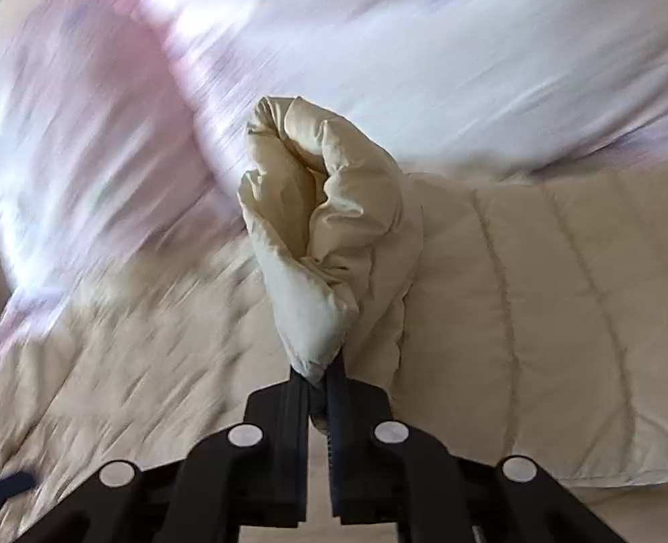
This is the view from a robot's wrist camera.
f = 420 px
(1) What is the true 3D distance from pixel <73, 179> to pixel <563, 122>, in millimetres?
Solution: 490 mm.
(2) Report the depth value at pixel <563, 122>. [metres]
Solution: 0.288 m.
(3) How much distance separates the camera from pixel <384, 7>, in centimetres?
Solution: 24.4 cm.
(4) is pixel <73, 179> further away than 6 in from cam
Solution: Yes.
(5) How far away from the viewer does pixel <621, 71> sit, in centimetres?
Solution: 24.3 cm.
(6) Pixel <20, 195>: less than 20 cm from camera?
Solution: No.
